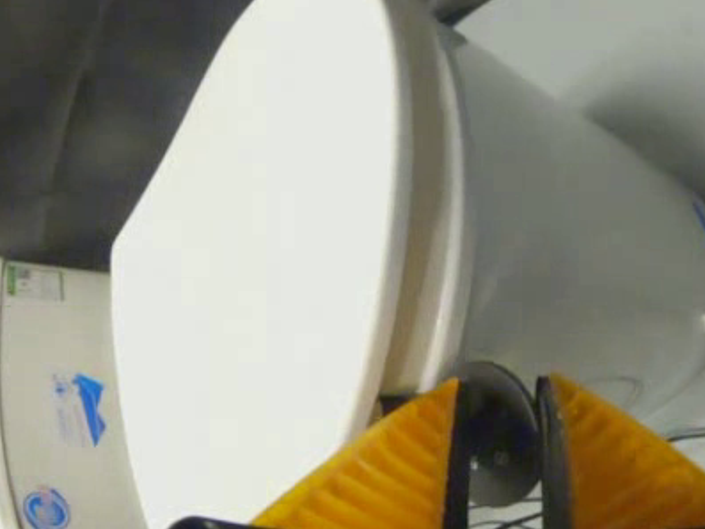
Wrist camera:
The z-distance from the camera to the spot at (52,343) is 0.539 metres.
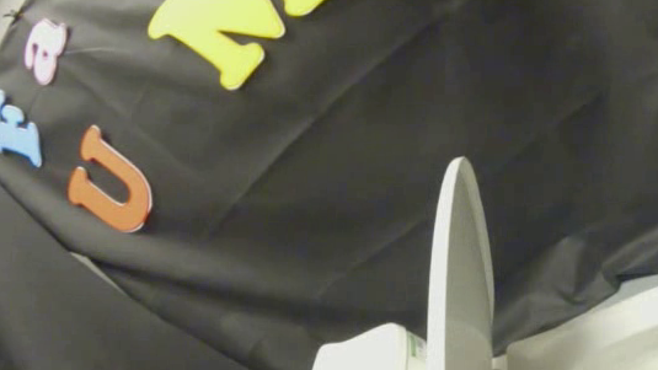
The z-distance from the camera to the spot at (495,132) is 0.879 metres.
